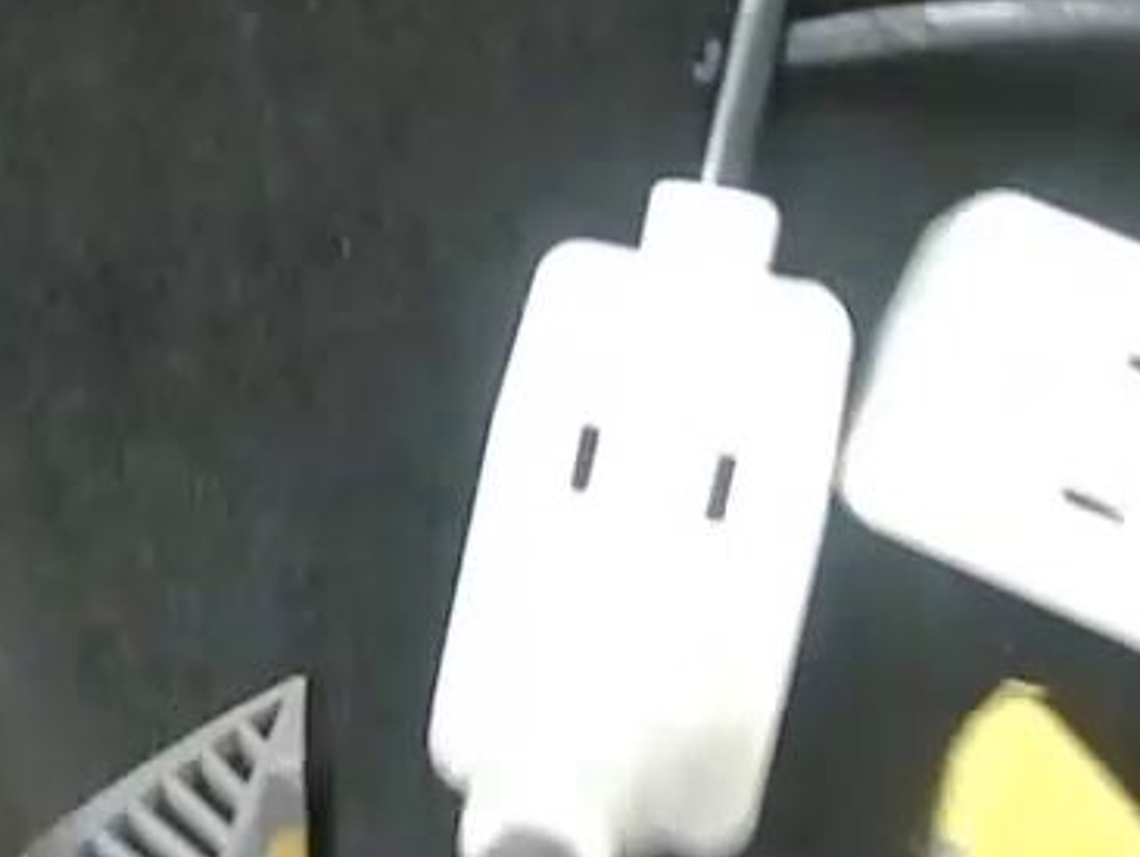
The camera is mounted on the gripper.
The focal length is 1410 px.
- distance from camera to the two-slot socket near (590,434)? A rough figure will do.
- 12 cm
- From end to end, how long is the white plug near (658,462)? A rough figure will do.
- 6 cm
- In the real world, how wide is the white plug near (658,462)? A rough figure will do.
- 3 cm
